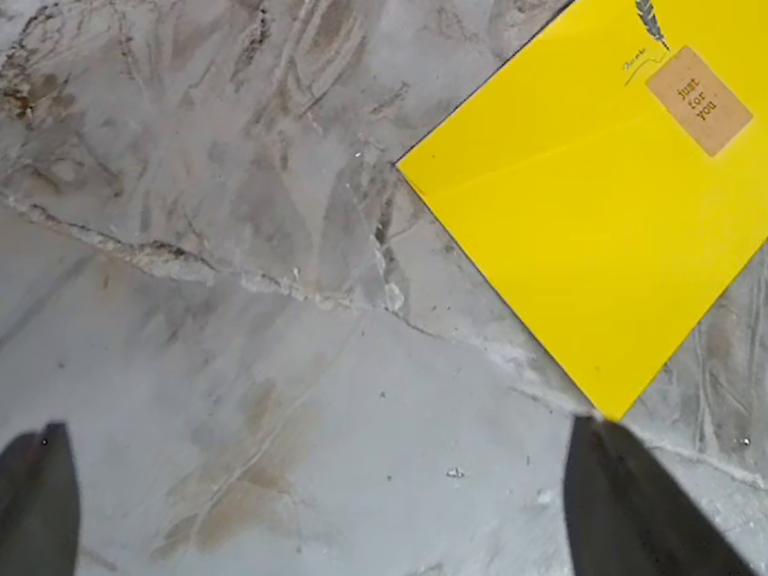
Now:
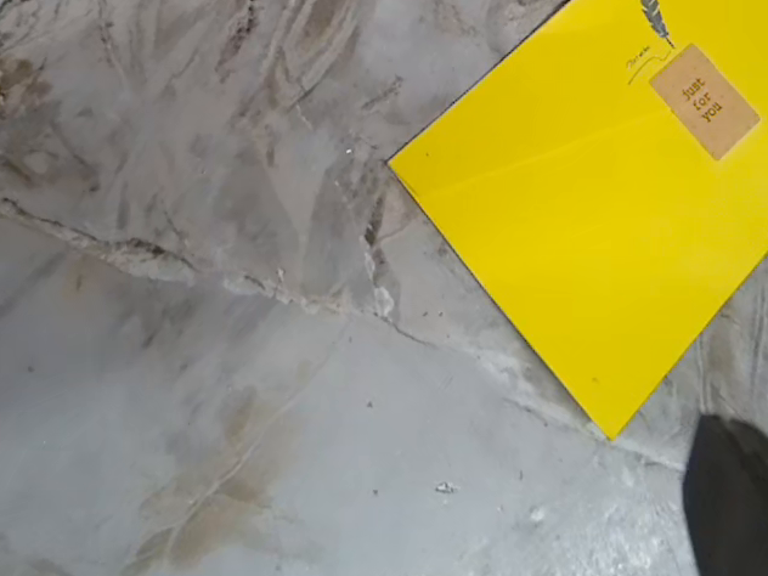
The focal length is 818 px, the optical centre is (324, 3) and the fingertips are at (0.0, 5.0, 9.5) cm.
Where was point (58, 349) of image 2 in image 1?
[87, 346]
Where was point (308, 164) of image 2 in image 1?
[319, 168]
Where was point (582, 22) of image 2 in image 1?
[580, 27]
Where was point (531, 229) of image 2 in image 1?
[533, 225]
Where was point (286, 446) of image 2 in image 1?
[303, 435]
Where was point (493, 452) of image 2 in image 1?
[501, 439]
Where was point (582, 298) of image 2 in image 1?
[583, 291]
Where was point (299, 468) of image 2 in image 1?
[316, 455]
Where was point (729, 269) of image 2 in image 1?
[725, 260]
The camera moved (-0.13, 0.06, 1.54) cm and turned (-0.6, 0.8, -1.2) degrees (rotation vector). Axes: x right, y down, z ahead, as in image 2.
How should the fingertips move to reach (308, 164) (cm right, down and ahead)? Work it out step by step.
Match in image 1: (319, 168)
Lens distortion: small
Corrected for the turn = (319, 168) rotated by (0.6, -0.8, 1.2) degrees = (304, 159)
Parallax in y = 159 - 164 = -5 px, too small to triangulate
Depth by eye ≈ 28.6 cm
Right of the camera ≈ -0.6 cm
Down from the camera ≈ 5.3 cm
Offset = (right, down, depth) - fingertips = (-0.6, 5.3, 28.6) - (0.0, 5.0, 9.5) = (-0.6, 0.3, 19.1) cm
Between the fingers? no
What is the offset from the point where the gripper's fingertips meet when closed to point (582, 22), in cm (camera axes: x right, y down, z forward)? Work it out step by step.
Match in image 1: (580, 27)
Lens distortion: small
Corrected for the turn = (580, 27) rotated by (0.6, -0.8, 1.2) degrees = (567, 24)
Parallax in x = 567 - 582 = -15 px
Pixels from centre = 567 - 324 = 243 px
Depth = (focal length × move right - pixels from centre × move ahead) / parallax = (818 × (-0.13) - 243 × 1.54) / (-15) = (-106.34 - 374.22) / (-15) = -480.56 / (-15) = 32.0 cm
Right of the camera = (x - centre x) × depth / focal length = (582 - 324) × 32.0 / 818 = 10.1 cm
Down from the camera = (y - centre y) × depth / focal length = (22 - 3) × 32.0 / 818 = 0.7 cm
Offset = (right, down, depth) - fingertips = (10.1, 0.7, 32.0) - (0.0, 5.0, 9.5) = (10.1, -4.3, 22.5) cm
Between the fingers? no
